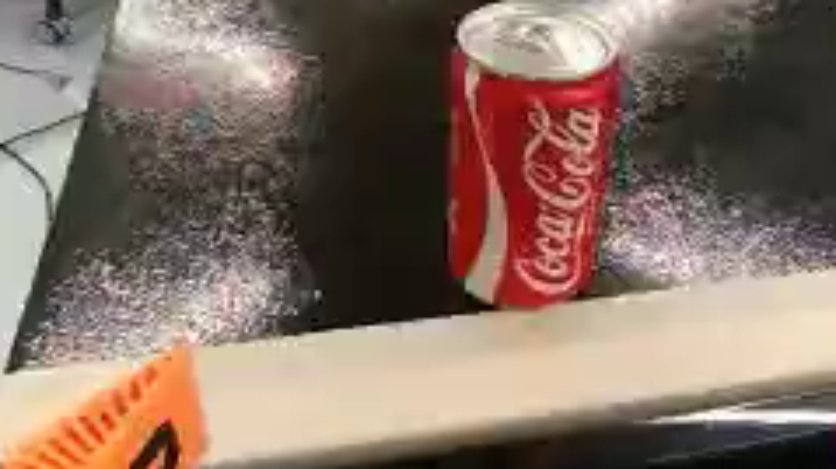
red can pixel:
(533, 162)
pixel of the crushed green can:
crushed green can not visible
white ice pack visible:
no
